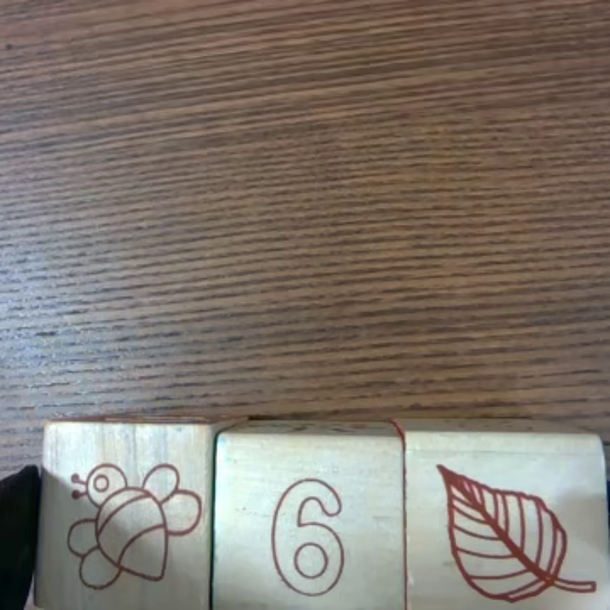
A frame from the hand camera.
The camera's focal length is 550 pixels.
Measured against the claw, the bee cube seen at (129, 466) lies left.
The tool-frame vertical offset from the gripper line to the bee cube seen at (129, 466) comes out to 14 millimetres up.
